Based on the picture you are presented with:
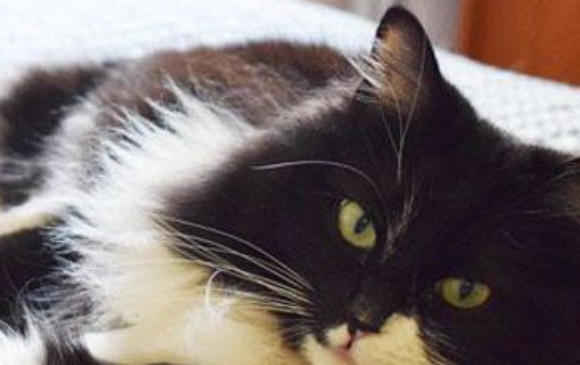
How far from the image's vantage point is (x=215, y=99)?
1321 millimetres

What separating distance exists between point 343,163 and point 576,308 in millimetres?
227

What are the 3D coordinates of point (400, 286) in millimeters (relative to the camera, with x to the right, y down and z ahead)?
(87, 82, 967)

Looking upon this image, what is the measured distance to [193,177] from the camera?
1.18 metres

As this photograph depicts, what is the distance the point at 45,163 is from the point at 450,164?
0.58 metres

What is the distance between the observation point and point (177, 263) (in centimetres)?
114

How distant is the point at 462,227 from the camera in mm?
992

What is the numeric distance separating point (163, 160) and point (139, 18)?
715 mm

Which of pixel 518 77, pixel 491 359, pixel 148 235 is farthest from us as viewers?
pixel 518 77

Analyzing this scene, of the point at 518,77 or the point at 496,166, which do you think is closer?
the point at 496,166

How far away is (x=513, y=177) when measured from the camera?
102 centimetres

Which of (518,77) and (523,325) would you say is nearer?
(523,325)

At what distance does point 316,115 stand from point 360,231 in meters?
0.17

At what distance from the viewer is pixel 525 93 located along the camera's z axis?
1797 millimetres

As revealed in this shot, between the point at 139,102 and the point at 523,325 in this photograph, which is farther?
the point at 139,102

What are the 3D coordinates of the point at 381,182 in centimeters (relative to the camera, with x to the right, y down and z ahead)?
(8, 0, 103)

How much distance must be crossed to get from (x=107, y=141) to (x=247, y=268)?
12.9 inches

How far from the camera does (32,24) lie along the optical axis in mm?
1862

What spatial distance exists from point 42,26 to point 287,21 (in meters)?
0.40

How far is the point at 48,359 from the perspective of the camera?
3.29ft

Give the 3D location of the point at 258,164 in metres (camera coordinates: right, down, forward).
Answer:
(-0.03, -0.02, 1.12)

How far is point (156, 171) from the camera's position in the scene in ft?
4.05

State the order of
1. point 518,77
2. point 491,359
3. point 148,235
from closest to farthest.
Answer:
1. point 491,359
2. point 148,235
3. point 518,77
